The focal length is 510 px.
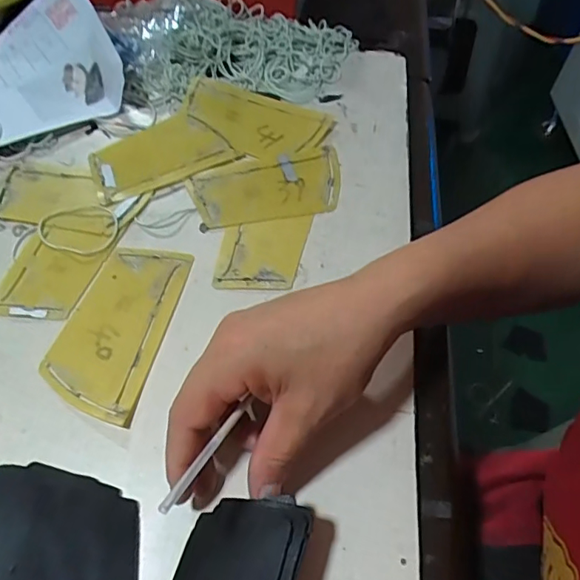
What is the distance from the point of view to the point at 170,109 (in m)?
0.440

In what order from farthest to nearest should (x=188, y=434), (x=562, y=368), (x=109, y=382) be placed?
1. (x=562, y=368)
2. (x=109, y=382)
3. (x=188, y=434)

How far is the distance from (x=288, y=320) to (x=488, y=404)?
98.3 cm

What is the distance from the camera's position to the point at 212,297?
0.344 meters

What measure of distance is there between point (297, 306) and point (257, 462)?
0.080 metres

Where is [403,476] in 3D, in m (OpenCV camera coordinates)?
(0.064, 0.105, 0.287)

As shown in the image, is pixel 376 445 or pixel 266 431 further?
pixel 376 445

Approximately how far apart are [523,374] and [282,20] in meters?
0.910

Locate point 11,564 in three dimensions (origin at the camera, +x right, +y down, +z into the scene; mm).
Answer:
(-131, 129, 240)

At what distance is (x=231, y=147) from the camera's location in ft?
1.352

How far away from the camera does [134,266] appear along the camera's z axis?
0.352m

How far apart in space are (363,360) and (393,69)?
345 mm

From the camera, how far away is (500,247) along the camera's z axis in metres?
0.282

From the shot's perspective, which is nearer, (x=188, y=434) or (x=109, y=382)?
(x=188, y=434)

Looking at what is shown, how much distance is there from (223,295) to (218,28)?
11.16 inches

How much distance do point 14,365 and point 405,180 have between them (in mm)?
303

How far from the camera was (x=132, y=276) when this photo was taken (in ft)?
1.142

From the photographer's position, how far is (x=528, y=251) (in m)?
0.295

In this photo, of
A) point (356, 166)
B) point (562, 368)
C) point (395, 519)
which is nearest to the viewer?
point (395, 519)

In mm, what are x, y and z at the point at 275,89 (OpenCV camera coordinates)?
(-13, -180, 457)

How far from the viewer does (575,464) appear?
0.220 meters

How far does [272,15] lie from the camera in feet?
1.616

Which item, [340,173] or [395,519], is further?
[340,173]
